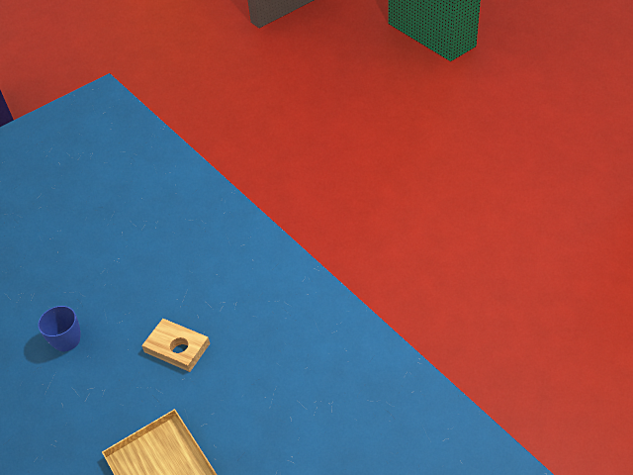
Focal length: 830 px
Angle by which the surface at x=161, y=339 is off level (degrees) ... 0°
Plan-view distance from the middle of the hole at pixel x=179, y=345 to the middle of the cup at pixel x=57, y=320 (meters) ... 0.171 m
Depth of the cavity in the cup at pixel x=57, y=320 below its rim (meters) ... 0.045 m
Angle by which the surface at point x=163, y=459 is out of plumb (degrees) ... 90°
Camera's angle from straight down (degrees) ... 42°
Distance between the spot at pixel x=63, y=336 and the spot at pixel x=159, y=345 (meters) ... 0.132 m
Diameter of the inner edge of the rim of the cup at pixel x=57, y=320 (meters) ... 0.050 m
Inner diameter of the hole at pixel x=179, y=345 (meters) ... 0.026 m
